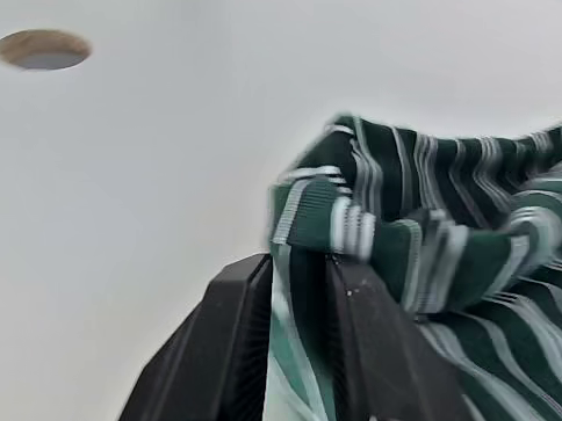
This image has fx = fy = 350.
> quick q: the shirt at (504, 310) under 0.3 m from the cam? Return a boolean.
true
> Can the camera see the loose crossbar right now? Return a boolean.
false
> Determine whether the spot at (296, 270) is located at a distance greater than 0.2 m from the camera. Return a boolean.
false
